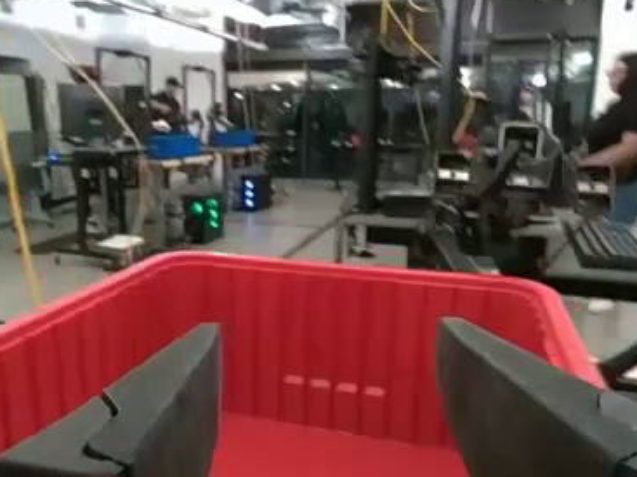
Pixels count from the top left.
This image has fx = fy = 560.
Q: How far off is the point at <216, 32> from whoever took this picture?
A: About 5739 millimetres.
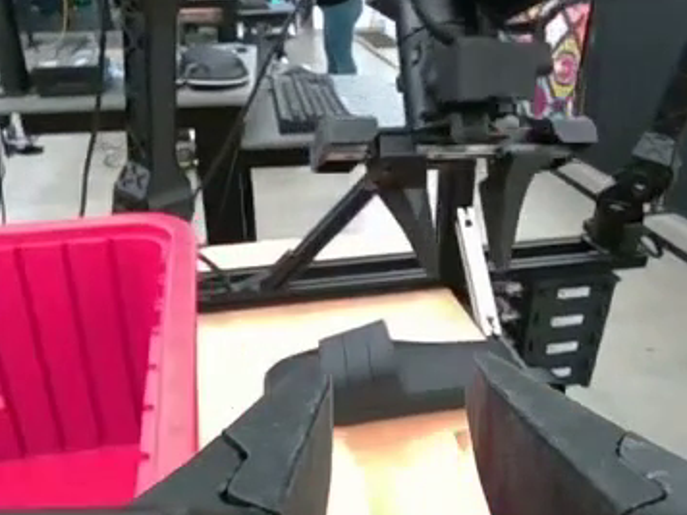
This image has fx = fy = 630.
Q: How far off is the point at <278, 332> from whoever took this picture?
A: About 682 millimetres.
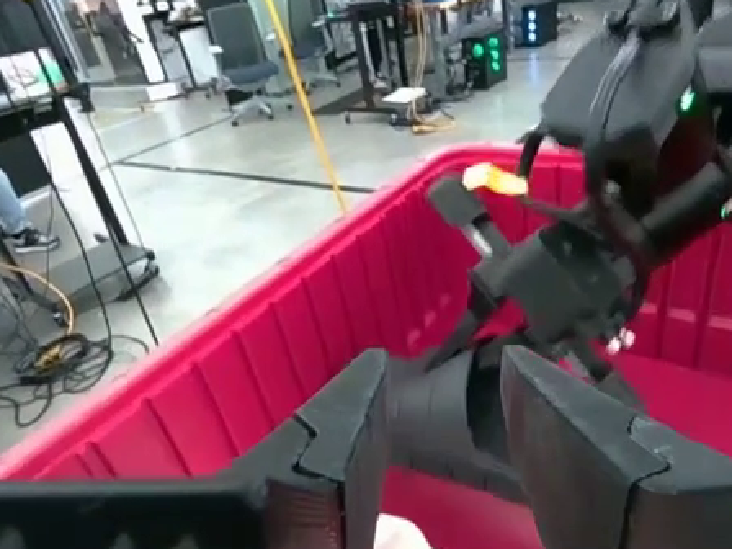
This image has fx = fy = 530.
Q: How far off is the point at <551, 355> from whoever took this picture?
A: About 272 millimetres.
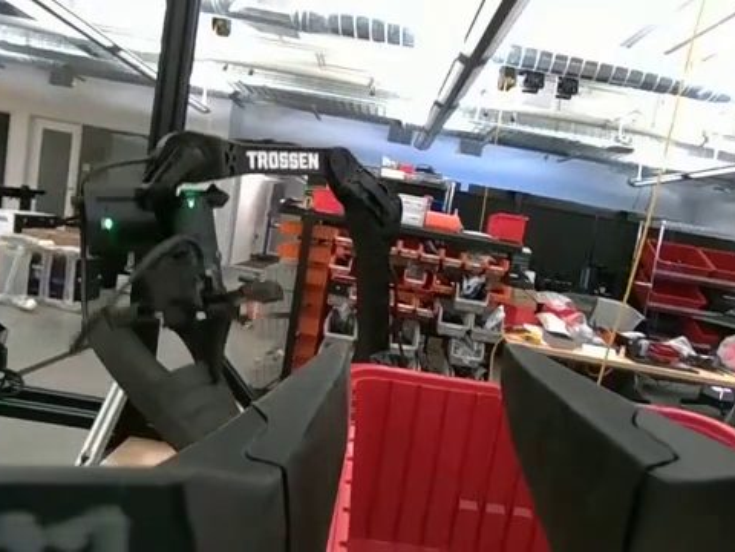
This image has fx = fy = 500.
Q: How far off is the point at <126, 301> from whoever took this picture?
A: About 526 millimetres.
